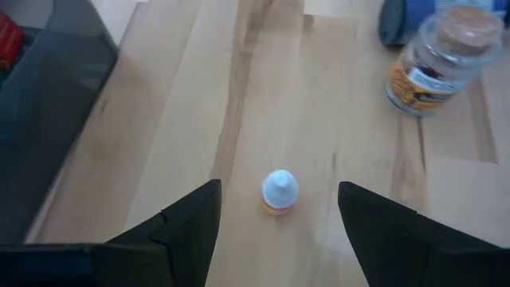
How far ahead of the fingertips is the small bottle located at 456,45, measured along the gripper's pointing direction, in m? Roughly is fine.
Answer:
about 0.04 m
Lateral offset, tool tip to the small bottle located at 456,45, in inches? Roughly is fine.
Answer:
right 3 in
